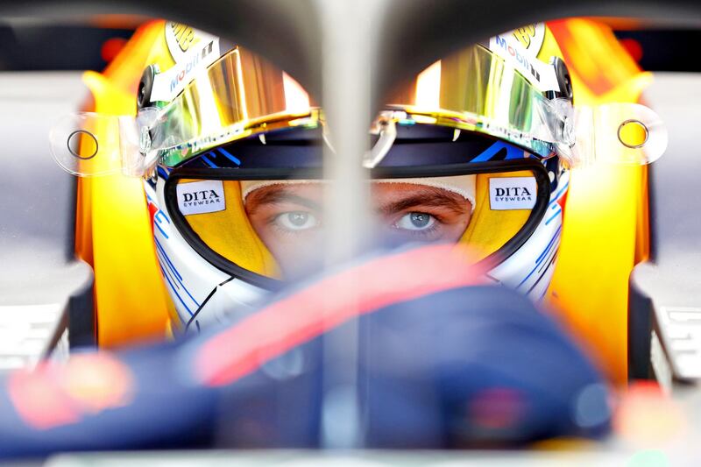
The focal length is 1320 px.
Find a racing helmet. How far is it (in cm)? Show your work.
Location: (410, 162)
Edge pixels: (144, 183), (561, 152)
Span in the image = sqrt((561 - 144)^2 + (183 - 152)^2) = 418 px
Real span: about 25.5 cm
Distance = focal length * real span / span in the image = 1320 * 25.5 / 418 = 80.5 cm
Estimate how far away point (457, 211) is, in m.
0.839
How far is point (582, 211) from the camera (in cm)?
88.2
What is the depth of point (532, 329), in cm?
55.6
